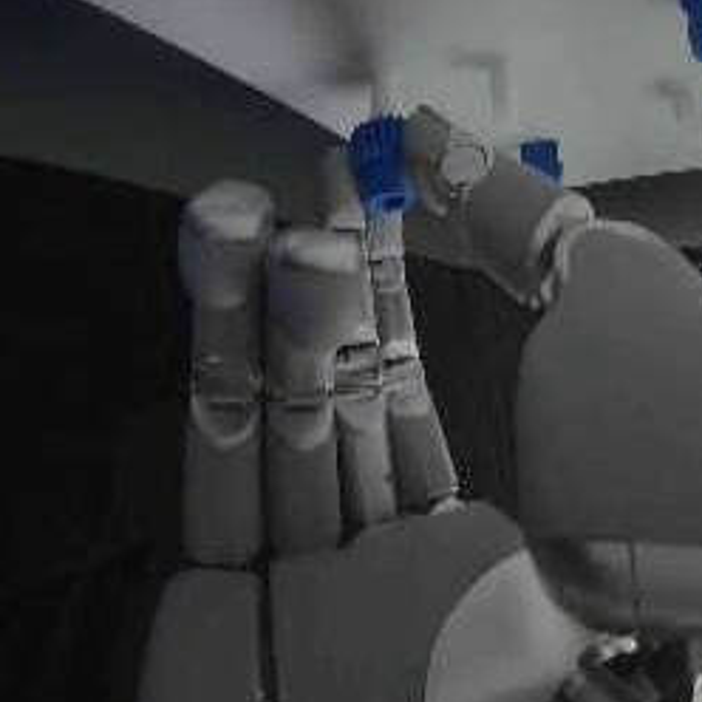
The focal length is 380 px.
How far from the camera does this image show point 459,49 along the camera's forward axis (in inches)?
3.84

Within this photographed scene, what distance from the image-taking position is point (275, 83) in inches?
4.75

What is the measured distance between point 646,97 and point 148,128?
0.214m

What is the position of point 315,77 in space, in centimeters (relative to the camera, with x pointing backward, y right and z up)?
(-11.7, -1.5, 7.2)

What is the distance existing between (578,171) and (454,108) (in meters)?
0.109

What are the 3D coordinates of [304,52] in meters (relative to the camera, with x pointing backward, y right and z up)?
(-0.104, -0.018, 0.071)

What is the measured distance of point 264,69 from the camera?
0.113 meters

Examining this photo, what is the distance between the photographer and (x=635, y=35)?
0.239ft

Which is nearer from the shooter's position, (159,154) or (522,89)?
(522,89)

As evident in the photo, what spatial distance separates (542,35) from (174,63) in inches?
4.71

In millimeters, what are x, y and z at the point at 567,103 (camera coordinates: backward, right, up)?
(-118, 81, 77)

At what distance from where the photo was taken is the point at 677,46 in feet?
0.231

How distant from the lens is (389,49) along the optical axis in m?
0.101

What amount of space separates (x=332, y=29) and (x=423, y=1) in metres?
0.027

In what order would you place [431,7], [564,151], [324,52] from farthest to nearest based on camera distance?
[564,151]
[324,52]
[431,7]

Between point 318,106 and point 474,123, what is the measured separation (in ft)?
0.214

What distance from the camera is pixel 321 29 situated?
0.094 meters

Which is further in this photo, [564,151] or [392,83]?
[564,151]

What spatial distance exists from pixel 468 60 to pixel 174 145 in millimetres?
147

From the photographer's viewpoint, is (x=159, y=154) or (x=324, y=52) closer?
(x=324, y=52)

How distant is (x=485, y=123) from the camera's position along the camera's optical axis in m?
0.142

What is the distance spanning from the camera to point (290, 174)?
0.729 feet

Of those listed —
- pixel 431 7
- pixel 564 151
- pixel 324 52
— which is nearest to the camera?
pixel 431 7
